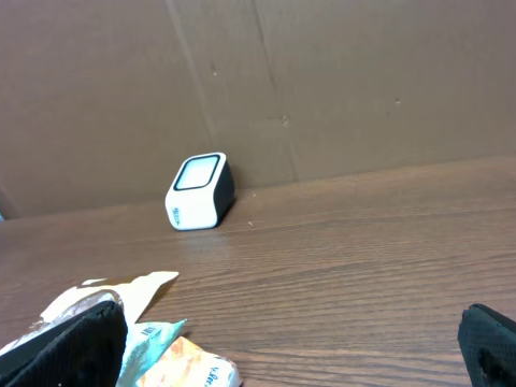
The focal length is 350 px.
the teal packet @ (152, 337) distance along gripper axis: 7.0 in
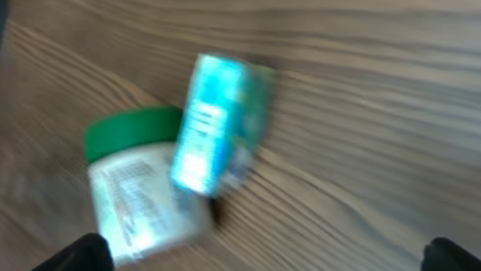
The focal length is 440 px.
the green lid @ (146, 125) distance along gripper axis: 6.3 in
